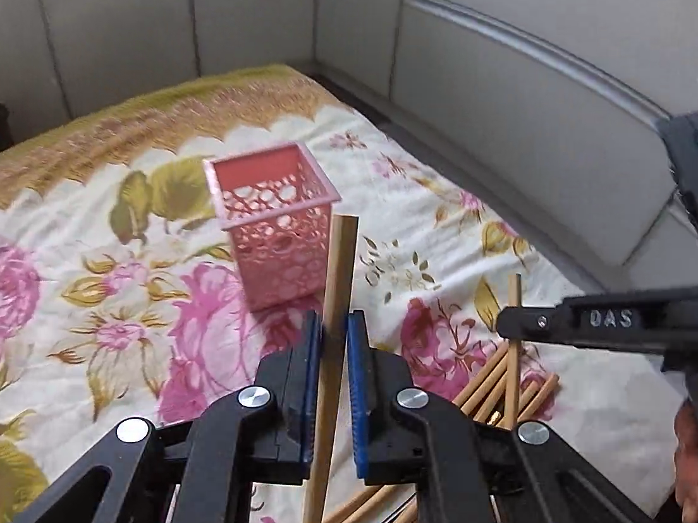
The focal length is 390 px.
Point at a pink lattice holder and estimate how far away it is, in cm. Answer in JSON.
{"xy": [274, 232], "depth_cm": 24.9}
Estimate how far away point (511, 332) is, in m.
0.202
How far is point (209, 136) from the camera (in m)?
0.467
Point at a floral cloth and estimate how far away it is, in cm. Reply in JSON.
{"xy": [84, 295], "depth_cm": 29.0}
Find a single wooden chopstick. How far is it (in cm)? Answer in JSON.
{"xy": [330, 384], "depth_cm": 11.9}
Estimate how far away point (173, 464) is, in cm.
6.3
